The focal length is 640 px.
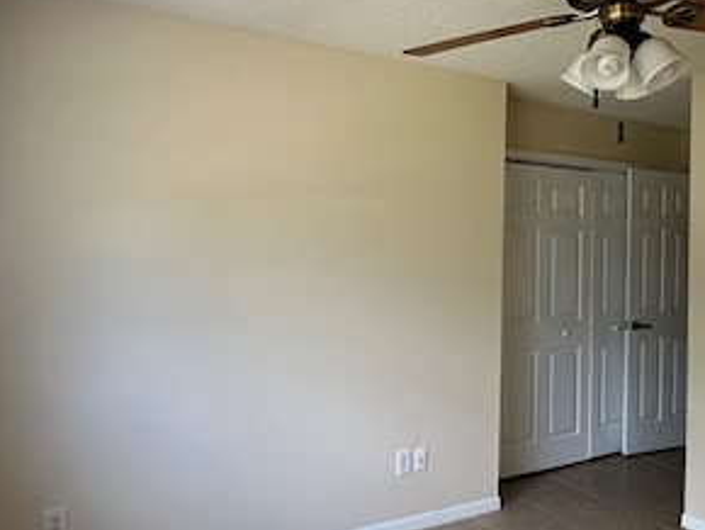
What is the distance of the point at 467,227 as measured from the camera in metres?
3.22

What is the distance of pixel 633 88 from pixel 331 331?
1.77 meters

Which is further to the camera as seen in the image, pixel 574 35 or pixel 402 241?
pixel 402 241

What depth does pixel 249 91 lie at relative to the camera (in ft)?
8.84

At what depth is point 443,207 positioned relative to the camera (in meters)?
3.16

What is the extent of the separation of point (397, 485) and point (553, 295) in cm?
153

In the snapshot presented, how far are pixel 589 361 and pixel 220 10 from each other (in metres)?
3.02

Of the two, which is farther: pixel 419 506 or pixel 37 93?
pixel 419 506

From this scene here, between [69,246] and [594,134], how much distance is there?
121 inches

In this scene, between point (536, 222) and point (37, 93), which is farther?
point (536, 222)

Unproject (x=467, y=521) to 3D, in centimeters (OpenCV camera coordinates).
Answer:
(60, 129, 323)

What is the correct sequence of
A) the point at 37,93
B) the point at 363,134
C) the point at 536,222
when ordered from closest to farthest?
the point at 37,93 < the point at 363,134 < the point at 536,222

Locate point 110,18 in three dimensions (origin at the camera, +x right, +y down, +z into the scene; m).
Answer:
(-0.90, -0.94, 2.45)

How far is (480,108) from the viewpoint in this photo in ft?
10.6

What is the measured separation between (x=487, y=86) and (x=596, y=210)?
1290 millimetres

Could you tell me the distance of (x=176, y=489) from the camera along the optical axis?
2.66 m

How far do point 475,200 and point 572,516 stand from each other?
1704 mm

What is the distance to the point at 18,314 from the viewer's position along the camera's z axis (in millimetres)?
2377

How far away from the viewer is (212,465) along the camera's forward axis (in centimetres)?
272

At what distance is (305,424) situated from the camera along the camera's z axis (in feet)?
9.48

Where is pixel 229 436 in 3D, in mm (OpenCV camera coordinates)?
(-494, 706, 2742)

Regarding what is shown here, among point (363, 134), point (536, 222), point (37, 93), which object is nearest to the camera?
point (37, 93)

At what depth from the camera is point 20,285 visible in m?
2.37
